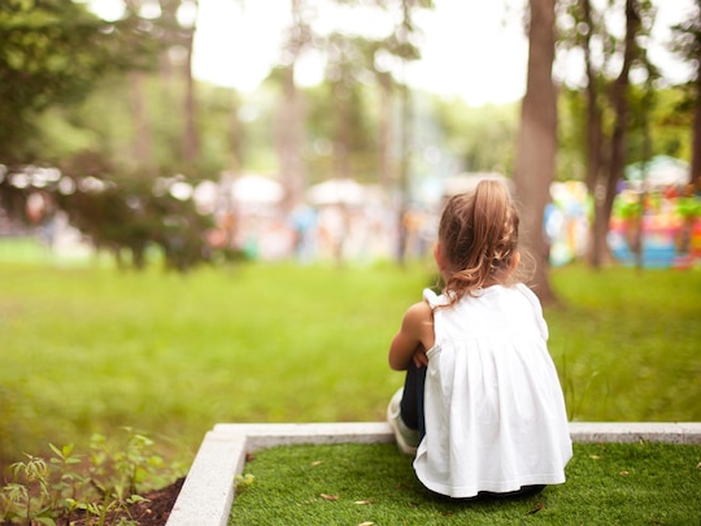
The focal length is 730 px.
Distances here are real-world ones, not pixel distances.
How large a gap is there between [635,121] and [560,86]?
5.04 meters

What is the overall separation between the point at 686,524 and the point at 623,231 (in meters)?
18.1

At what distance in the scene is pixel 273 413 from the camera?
22.9 feet

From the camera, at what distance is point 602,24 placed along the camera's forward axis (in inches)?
372

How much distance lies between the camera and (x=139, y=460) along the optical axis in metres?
3.48

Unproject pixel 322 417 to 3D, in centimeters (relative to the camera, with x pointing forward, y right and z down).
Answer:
(670, -26, 142)

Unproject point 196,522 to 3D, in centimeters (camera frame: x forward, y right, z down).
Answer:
(263, -56, 94)

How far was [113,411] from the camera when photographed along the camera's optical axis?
23.1ft

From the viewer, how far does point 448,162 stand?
59465 mm

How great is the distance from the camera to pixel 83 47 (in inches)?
213

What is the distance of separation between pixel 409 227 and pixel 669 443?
70.0 ft

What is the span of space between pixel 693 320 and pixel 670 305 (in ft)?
4.51

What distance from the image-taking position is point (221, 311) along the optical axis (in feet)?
41.6

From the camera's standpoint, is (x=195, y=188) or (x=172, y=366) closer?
(x=195, y=188)

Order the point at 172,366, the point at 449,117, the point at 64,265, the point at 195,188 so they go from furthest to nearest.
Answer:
the point at 449,117 → the point at 64,265 → the point at 172,366 → the point at 195,188

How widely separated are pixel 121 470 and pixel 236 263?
9.48 ft

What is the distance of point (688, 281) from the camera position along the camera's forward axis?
934 centimetres

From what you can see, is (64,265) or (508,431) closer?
(508,431)

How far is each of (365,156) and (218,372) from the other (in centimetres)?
4100

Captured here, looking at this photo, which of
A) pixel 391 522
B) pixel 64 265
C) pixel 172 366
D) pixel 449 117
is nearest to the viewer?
pixel 391 522

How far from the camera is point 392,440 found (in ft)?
12.3

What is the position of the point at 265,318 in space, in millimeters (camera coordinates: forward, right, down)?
(11626, -1361, 893)

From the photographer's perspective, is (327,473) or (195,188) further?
(195,188)
